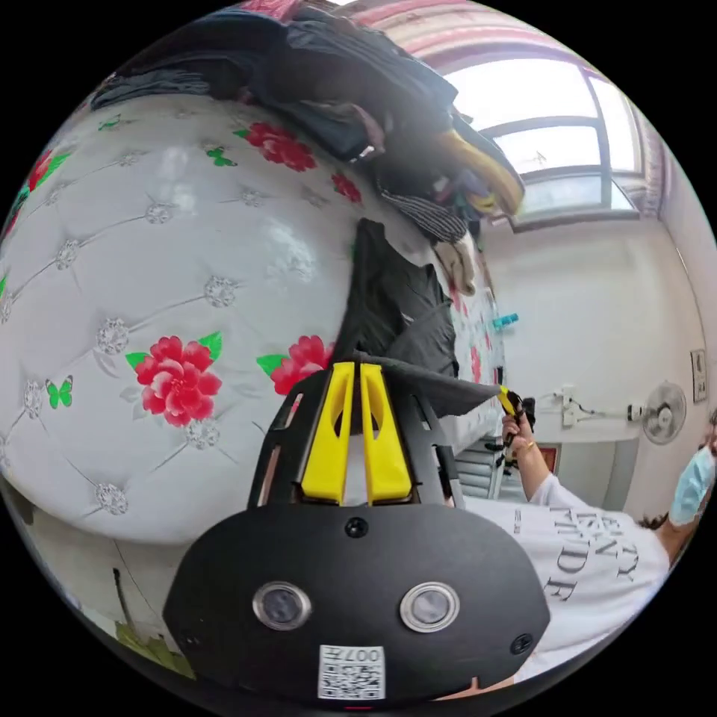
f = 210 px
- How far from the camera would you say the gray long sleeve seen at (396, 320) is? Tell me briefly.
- The gray long sleeve seen at (396, 320) appears at a camera distance of 0.562 metres.
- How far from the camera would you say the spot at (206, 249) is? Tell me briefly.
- The spot at (206, 249) appears at a camera distance of 0.242 metres.
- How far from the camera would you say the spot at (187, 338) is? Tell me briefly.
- The spot at (187, 338) appears at a camera distance of 0.226 metres.
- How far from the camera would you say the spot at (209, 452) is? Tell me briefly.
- The spot at (209, 452) appears at a camera distance of 0.226 metres.
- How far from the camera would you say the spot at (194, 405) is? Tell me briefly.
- The spot at (194, 405) appears at a camera distance of 0.224 metres.
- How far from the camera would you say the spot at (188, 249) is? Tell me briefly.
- The spot at (188, 249) appears at a camera distance of 0.221 metres.
